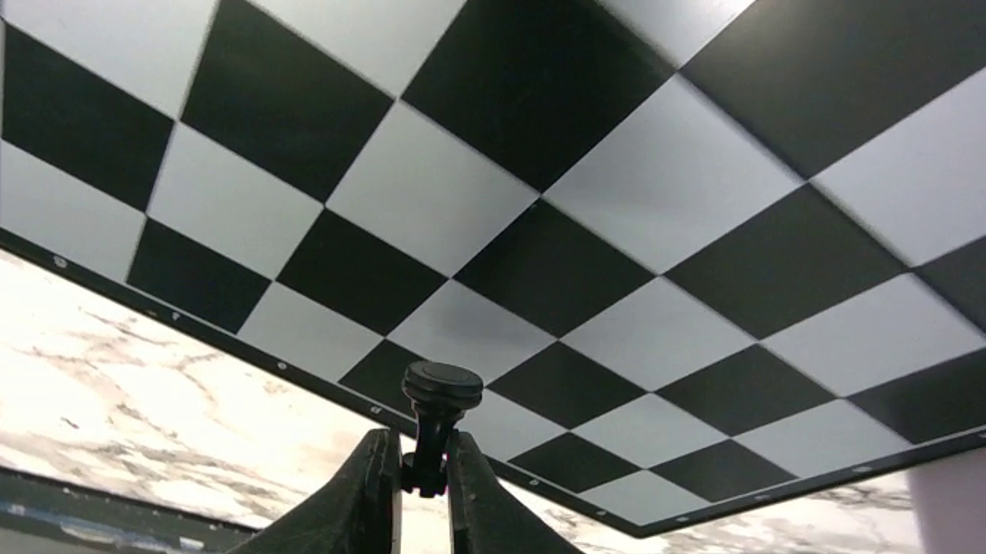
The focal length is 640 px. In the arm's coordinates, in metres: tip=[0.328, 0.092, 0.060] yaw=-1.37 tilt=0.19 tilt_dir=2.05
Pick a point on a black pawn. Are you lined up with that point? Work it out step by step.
Black pawn: pixel (439, 391)
Where the gripper would land: (446, 344)
Gap right in the image ~ 0.004 m
Gap up in the image ~ 0.020 m (measured in the arm's xy plane; from this camera angle, the point appears below the landing spot)
Image right, in the arm's axes = (cos(yaw), sin(yaw)) = (cos(-1.37), sin(-1.37)) = (0.199, -0.980)
Image up, in the arm's axes = (-sin(yaw), cos(yaw)) = (0.980, 0.199)
Move = gap right * image right + gap up * image up = 0.004 * (0.199, -0.980) + 0.020 * (0.980, 0.199) = (0.020, 0.000) m
New position = tip + move = (0.328, 0.092) + (0.020, 0.000) = (0.348, 0.092) m
Distance to move = sqrt(0.020**2 + 0.000**2) = 0.02000 m
Lined up (within 0.02 m)? 0.02000 >= 0.02, so no
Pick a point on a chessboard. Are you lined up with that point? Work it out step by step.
Chessboard: pixel (644, 221)
Where the gripper would land: (446, 344)
Gap right in the image ~ 0.039 m
Gap up in the image ~ 0.048 m
Image right, in the arm's axes = (cos(yaw), sin(yaw)) = (cos(-1.37), sin(-1.37)) = (0.199, -0.980)
Image up, in the arm's axes = (-sin(yaw), cos(yaw)) = (0.980, 0.199)
Move = gap right * image right + gap up * image up = 0.039 * (0.199, -0.980) + 0.048 * (0.980, 0.199) = (0.055, -0.029) m
New position = tip + move = (0.328, 0.092) + (0.055, -0.029) = (0.383, 0.063) m
Distance to move = sqrt(0.055**2 + (-0.029)**2) = 0.062 m
Lined up (within 0.02 m)? 0.062 >= 0.02, so no
